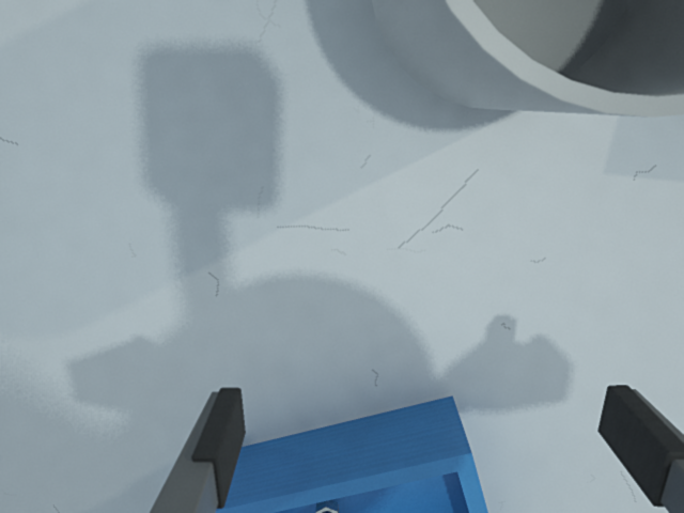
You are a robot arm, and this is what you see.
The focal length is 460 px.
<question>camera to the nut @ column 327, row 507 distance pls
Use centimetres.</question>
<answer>It's about 20.0 cm away.</answer>
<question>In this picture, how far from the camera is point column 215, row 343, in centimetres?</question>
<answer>Estimated at 18.5 cm.</answer>
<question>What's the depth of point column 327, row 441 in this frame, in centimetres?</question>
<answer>Point column 327, row 441 sits about 18.7 cm away.</answer>
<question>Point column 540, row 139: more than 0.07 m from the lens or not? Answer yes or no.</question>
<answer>Yes.</answer>
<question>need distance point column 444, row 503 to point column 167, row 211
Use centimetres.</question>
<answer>That's roughly 17.1 cm.</answer>
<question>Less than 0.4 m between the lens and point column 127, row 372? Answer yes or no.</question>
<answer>Yes.</answer>
